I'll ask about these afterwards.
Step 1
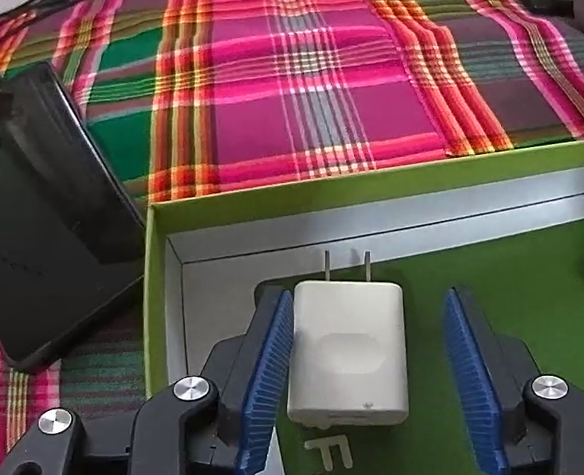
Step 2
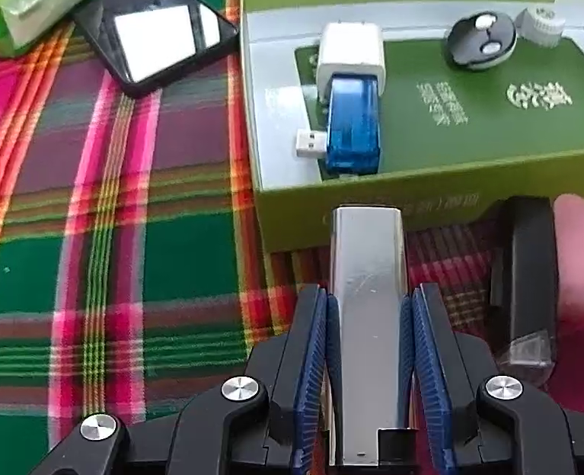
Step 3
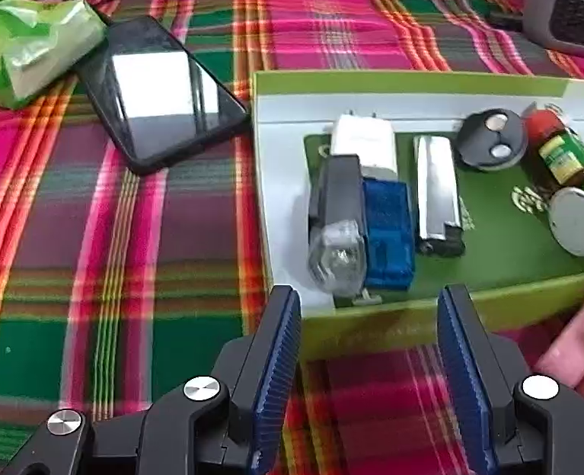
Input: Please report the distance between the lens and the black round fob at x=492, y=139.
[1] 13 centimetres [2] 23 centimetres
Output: 2
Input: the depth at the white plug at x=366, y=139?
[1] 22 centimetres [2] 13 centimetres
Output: 1
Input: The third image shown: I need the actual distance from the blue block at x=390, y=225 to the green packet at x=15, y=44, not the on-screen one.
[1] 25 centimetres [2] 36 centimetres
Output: 1
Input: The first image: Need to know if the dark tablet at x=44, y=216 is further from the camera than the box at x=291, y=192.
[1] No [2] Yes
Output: 2
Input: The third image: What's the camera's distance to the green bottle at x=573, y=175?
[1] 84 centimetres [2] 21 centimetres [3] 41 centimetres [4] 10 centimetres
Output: 2
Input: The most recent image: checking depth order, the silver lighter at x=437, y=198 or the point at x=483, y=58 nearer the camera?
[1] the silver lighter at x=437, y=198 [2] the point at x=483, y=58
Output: 1
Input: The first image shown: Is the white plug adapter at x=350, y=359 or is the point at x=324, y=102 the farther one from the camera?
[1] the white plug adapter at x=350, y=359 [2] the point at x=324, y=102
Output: 2
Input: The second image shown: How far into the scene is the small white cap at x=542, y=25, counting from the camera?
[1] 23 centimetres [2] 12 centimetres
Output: 1
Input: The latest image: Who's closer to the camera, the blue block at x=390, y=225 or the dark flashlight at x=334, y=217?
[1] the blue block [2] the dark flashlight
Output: 2
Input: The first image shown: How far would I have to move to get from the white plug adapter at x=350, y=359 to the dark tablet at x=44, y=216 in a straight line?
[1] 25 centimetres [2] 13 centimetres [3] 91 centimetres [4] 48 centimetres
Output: 2
